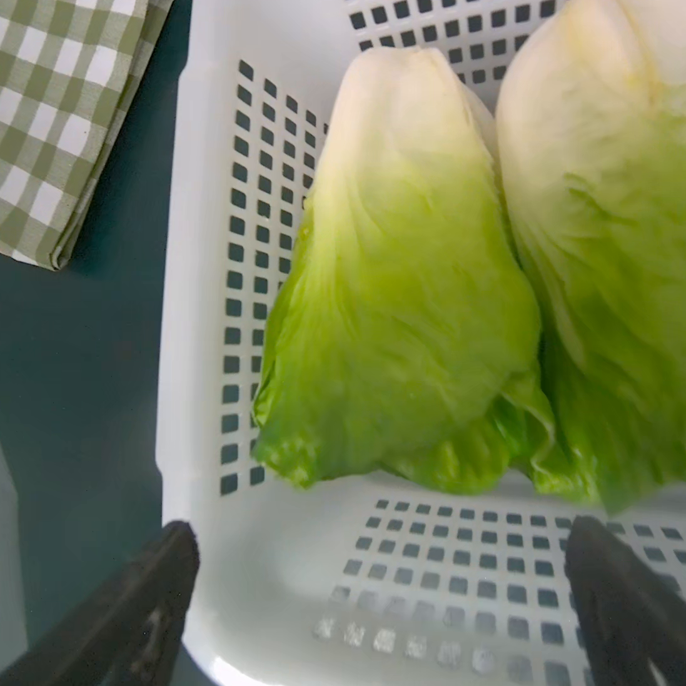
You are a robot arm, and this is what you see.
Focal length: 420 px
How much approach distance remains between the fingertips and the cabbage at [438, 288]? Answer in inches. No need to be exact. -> ~2 in
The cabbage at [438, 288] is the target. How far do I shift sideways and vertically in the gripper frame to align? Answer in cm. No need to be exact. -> right 2 cm, up 4 cm
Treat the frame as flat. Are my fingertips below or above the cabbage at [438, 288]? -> below
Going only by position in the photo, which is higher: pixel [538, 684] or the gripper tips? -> the gripper tips
